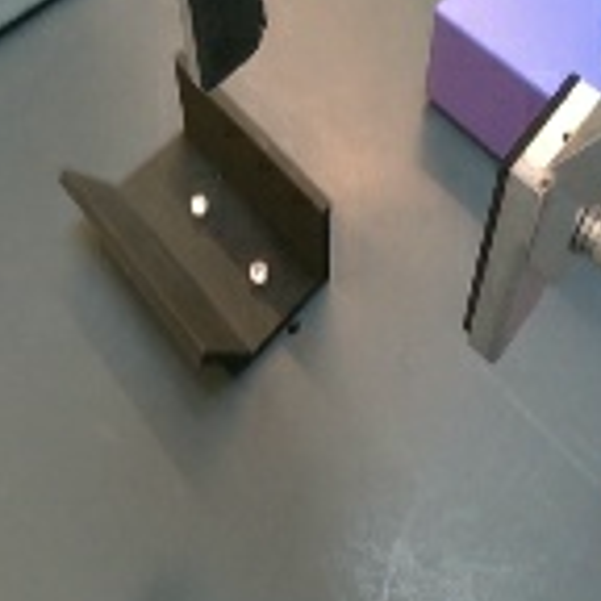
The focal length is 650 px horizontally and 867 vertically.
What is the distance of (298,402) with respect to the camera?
0.329 metres

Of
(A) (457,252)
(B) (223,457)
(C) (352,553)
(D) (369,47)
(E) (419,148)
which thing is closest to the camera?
(C) (352,553)

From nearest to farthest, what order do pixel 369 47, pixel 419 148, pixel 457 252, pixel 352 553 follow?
pixel 352 553
pixel 457 252
pixel 419 148
pixel 369 47

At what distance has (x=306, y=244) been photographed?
13.64 inches

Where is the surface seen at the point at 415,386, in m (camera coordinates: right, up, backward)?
(0.059, -0.033, -0.331)

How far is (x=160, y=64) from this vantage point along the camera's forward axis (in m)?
0.438

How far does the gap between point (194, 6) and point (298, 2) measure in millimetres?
320

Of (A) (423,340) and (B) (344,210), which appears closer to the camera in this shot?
(A) (423,340)

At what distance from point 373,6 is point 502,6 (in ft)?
0.367

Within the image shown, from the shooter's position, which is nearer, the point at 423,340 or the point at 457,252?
the point at 423,340

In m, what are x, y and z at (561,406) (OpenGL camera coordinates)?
(0.132, -0.040, -0.325)

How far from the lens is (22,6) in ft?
1.500

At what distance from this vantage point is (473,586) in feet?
0.947

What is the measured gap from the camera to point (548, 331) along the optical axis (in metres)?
0.343

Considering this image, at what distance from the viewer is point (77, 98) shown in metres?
0.427

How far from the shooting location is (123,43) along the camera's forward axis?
1.467 ft

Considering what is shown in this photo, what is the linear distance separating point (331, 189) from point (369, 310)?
67 millimetres

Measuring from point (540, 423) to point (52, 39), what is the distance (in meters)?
0.366

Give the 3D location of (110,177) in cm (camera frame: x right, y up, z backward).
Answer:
(-11.5, 5.6, -39.6)

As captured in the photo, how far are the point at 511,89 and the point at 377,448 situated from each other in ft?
0.553

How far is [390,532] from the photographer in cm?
30.0

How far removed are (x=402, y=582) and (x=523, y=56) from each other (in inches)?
8.66
